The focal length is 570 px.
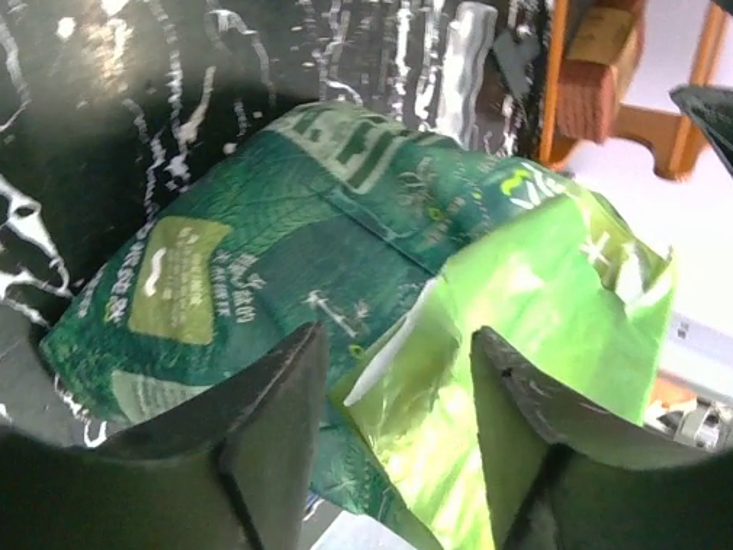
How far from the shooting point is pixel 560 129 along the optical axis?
65.1 cm

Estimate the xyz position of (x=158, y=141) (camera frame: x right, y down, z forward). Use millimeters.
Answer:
(-88, -57, 245)

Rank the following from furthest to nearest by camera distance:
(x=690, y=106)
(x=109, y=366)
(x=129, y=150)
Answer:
(x=690, y=106) > (x=129, y=150) > (x=109, y=366)

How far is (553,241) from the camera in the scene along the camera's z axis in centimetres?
19.6

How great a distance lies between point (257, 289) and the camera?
0.631ft

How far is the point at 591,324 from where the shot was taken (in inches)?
8.11

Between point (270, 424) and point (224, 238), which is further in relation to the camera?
point (224, 238)

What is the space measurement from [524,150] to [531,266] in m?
0.497

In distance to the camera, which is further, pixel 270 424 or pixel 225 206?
pixel 225 206

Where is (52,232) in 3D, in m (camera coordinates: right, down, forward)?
(-0.119, -0.016, 0.221)

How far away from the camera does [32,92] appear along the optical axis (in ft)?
0.650

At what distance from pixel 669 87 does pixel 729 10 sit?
1.108 feet

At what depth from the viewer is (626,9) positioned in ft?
1.937

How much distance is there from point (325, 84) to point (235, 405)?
26.7 centimetres

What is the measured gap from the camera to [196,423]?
8.1 centimetres

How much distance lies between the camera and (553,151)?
0.657m

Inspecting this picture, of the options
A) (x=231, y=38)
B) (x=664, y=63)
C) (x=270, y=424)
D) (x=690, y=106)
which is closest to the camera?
(x=270, y=424)

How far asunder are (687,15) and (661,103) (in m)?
0.104

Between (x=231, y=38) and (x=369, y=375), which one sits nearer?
(x=369, y=375)

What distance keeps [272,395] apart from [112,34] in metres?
0.181

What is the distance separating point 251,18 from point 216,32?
22 millimetres

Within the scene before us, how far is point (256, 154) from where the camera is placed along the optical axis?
235 mm

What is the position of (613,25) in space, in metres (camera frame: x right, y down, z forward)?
(0.268, -0.271, 0.588)
